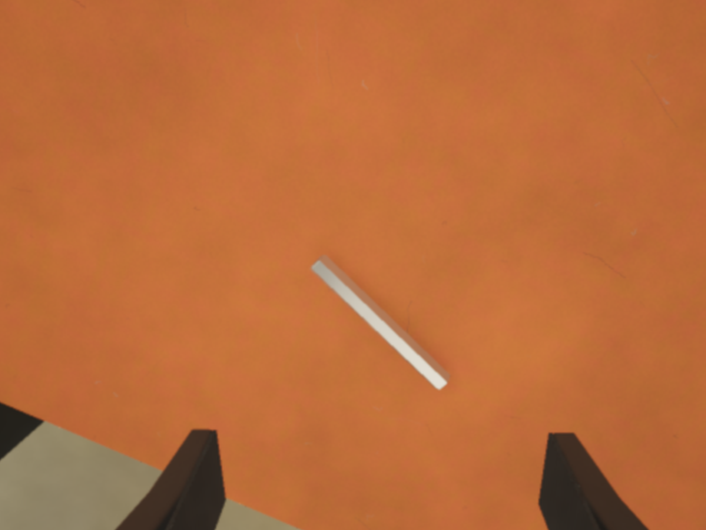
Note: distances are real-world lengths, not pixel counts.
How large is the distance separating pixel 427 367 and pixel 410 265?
0.119ft

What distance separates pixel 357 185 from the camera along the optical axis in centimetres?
17.1

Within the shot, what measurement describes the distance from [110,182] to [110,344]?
0.199 feet

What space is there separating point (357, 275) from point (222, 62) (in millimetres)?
80

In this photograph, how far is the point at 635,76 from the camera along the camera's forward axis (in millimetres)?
155

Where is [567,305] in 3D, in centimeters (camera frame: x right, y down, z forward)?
(7.4, 1.4, 17.7)

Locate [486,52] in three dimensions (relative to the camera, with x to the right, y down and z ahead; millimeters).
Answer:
(40, -63, 157)

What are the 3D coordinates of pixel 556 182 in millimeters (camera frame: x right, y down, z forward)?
(65, -26, 166)

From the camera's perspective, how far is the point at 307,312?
186 mm

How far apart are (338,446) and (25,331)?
126 mm

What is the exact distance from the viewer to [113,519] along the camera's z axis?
0.51m

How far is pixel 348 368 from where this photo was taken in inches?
7.51

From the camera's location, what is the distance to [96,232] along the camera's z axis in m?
0.18

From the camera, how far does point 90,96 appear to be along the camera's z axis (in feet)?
0.56

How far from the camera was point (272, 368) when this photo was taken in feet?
0.64

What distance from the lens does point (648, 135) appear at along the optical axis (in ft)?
0.52
